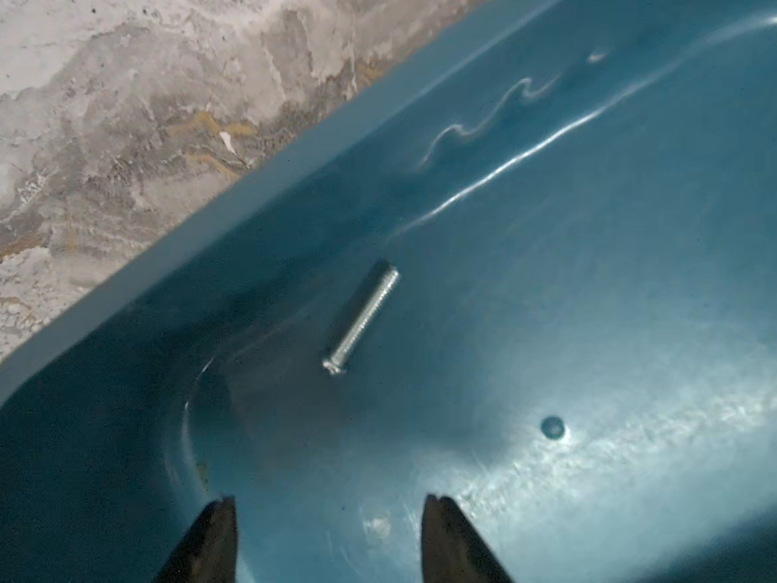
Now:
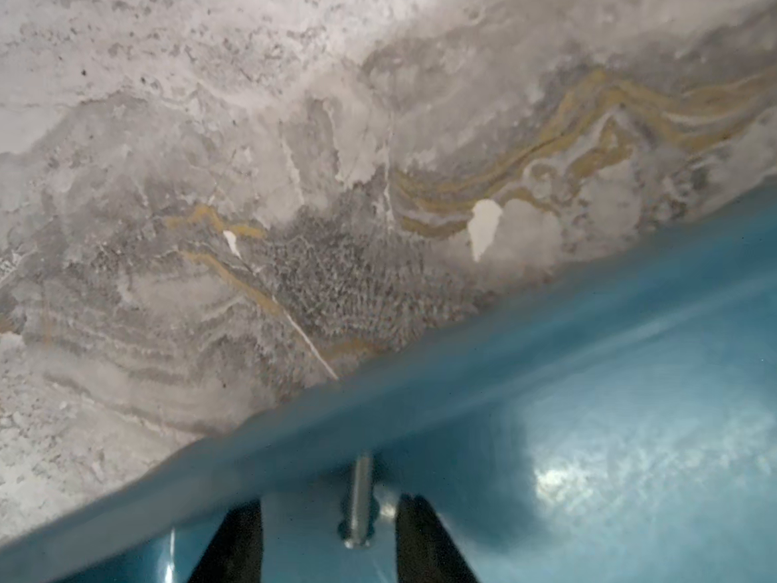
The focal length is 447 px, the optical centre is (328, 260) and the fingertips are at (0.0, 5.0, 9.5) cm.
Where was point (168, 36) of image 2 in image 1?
out of view
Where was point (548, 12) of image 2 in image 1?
out of view
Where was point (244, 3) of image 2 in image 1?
out of view
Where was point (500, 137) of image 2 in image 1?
[442, 24]
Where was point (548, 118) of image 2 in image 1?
[479, 3]
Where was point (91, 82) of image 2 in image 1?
[100, 18]
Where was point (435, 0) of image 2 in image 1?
out of view
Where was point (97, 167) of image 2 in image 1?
[109, 90]
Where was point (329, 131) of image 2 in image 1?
[303, 36]
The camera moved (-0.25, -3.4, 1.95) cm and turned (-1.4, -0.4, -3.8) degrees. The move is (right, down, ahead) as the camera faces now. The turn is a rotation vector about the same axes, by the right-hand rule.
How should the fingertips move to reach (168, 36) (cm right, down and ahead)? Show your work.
Same point in image 1: out of view, so can't triangulate
Depth by eye ≈ 11.1 cm
Right of the camera ≈ -4.0 cm
Down from the camera ≈ -5.2 cm
From the fingertips = (right, down, depth) − fingertips = (-4.0, -5.2, 11.1) − (0.0, 5.0, 9.5) = (-4.0, -10.2, 1.6) cm
Would closing now pinch that exact spot? no
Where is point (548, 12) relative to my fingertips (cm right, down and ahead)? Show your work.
Same point in image 1: out of view, so can't triangulate
Depth by eye ≈ 9.3 cm
Right of the camera ≈ 4.6 cm
Down from the camera ≈ -4.8 cm
From the fingertips = (right, down, depth) − fingertips = (4.6, -4.8, 9.3) − (0.0, 5.0, 9.5) = (4.6, -9.8, -0.2) cm
Would closing now pinch that exact spot? no
